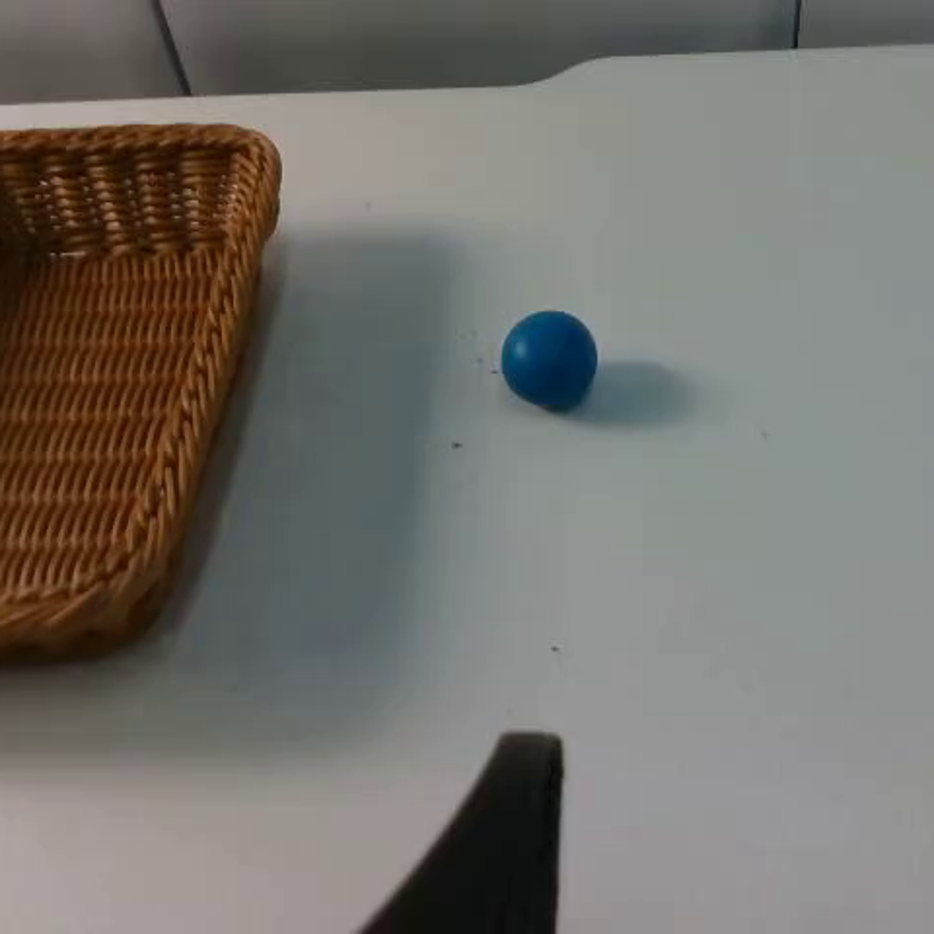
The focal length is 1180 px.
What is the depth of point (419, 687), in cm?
43.7
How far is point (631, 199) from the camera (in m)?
0.626
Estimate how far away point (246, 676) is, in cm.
44.5
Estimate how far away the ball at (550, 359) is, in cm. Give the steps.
Physical size ~ 4.2 cm
Edges: (502, 343), (595, 374)
Apparent size = sqrt((595 - 502)**2 + (374 - 343)**2) = 98 px
Depth = focal length * physical size / apparent size = 1180 * 4.2 / 98 = 50.6 cm
